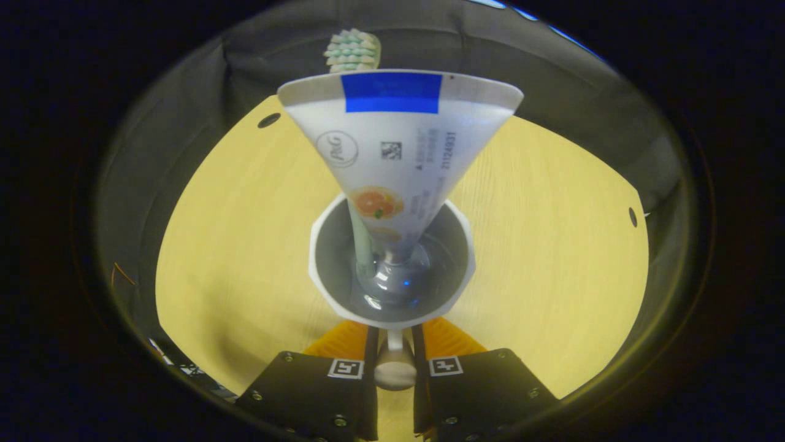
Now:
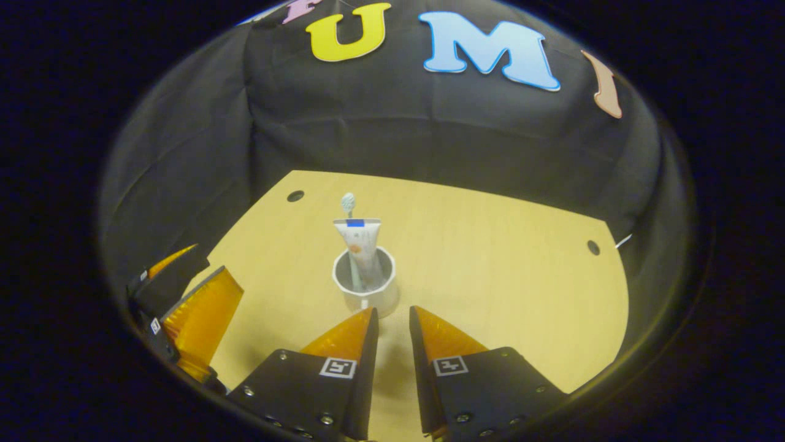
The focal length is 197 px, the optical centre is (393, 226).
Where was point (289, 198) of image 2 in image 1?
[261, 124]
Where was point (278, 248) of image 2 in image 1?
[240, 198]
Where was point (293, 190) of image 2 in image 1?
[268, 114]
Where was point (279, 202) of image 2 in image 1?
[251, 129]
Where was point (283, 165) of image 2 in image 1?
[260, 95]
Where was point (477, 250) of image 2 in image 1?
[539, 199]
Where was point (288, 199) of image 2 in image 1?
[260, 125]
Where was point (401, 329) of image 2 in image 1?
hidden
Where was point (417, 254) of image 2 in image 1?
[461, 197]
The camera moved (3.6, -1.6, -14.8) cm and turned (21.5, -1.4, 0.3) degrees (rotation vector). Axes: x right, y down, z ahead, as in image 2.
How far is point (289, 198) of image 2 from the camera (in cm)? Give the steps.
Same point in image 1: (261, 124)
Lens distortion: too large to triangulate
Depth by eye ≈ 48.5 cm
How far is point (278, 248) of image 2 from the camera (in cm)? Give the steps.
Same point in image 1: (240, 198)
Lens distortion: too large to triangulate
Depth by eye ≈ 36.3 cm
